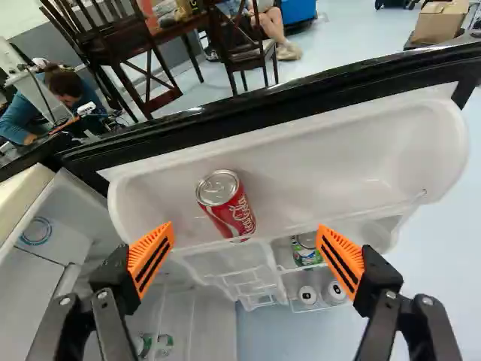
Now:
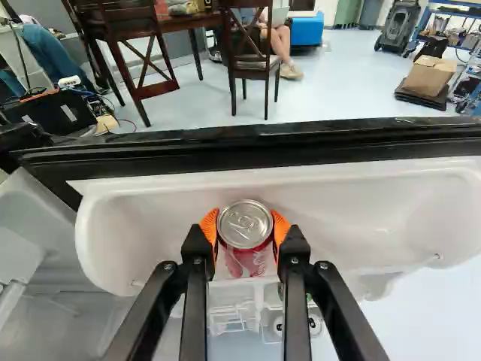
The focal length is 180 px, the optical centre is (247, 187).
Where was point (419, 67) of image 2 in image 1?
[426, 16]
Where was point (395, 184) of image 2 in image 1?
[366, 127]
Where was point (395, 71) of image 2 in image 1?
[401, 25]
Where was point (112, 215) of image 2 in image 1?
[133, 193]
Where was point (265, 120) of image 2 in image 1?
hidden
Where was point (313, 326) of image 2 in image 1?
[338, 292]
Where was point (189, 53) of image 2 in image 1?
[186, 59]
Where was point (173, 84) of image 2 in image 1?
[176, 92]
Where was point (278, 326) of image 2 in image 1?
[304, 294]
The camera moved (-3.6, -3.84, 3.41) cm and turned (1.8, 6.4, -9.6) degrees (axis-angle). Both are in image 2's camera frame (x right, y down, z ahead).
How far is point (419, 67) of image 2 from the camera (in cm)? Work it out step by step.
Same point in image 1: (426, 16)
Lens distortion: too large to triangulate
Depth ≈ 186.1 cm
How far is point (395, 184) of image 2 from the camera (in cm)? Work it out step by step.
Same point in image 1: (366, 127)
Lens distortion: small
With the camera's turn undone = (366, 127) rotated by (-1.8, -6.4, 9.6) degrees = (345, 154)
Shift in x = 345 − 395 = -50 px
Pixels from centre = 345 − 247 = 98 px
Depth = (focal length × move right − pixels from centre × move ahead) ÷ shift = (180 × (-3.6) − 98 × 3.41) ÷ (-50) = (-648 − 334.18) ÷ (-50) = -982.18 ÷ (-50) = 19.6 cm
